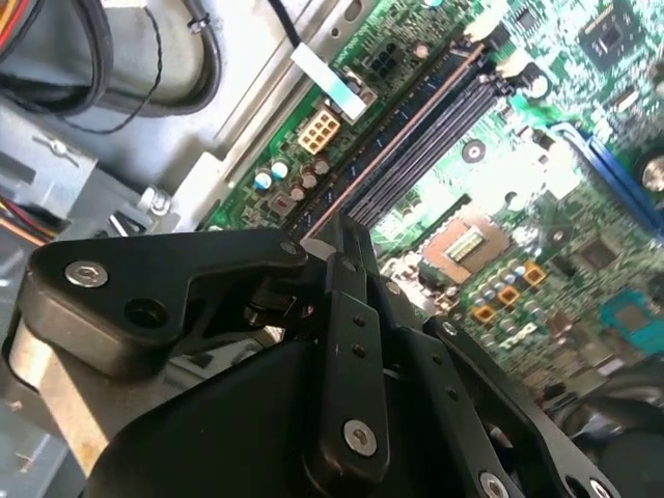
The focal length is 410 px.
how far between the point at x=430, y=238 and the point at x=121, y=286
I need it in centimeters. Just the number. 18.1
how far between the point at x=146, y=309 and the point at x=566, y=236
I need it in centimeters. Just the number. 23.1
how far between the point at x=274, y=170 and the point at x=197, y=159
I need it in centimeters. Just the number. 4.8
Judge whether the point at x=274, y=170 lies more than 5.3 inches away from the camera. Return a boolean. true
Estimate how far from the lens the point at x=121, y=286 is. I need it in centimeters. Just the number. 7.0
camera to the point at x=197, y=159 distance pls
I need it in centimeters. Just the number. 21.4
